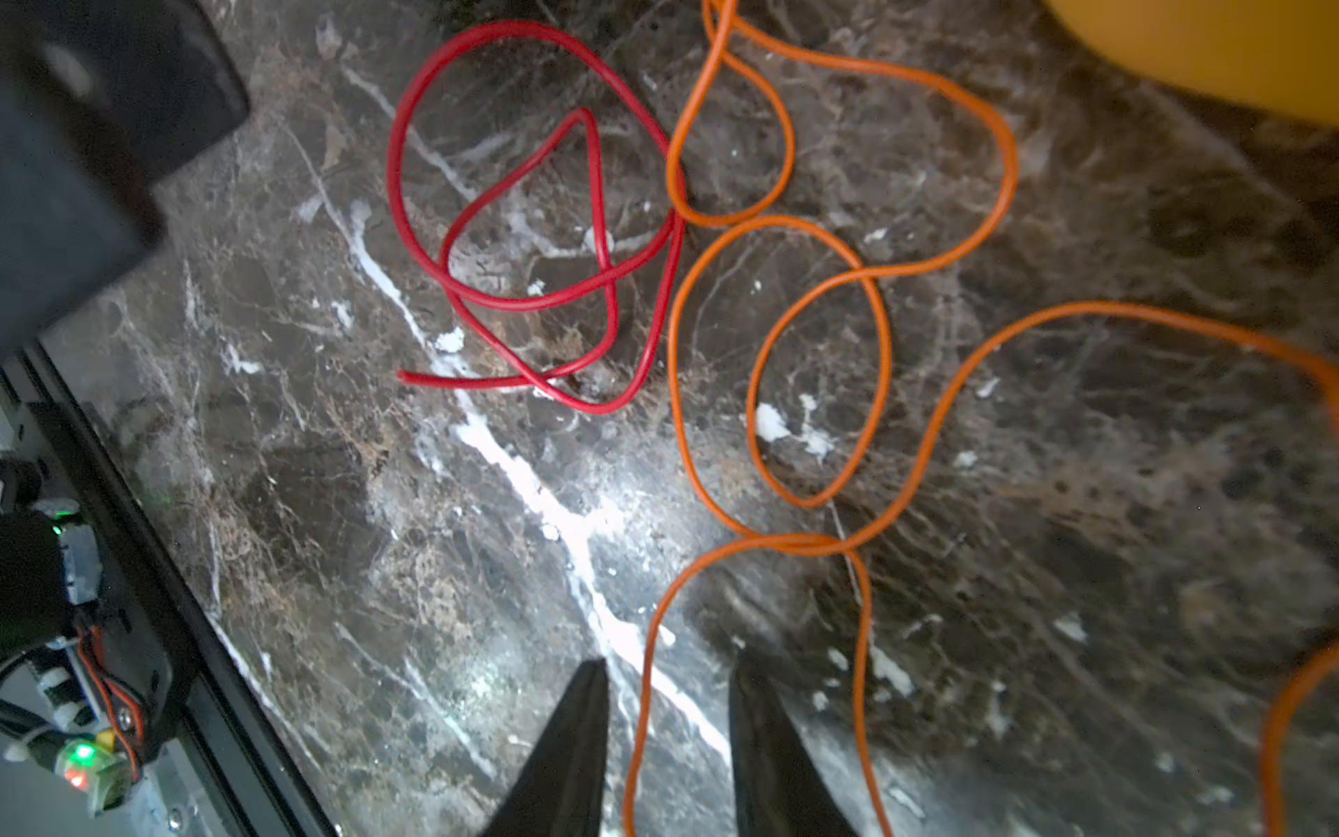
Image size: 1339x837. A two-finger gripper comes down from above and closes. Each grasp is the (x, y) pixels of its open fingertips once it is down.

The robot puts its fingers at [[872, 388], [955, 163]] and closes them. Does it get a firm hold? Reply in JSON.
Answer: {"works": false, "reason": "blocked"}

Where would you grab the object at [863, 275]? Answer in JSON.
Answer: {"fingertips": [[773, 377], [900, 129]]}

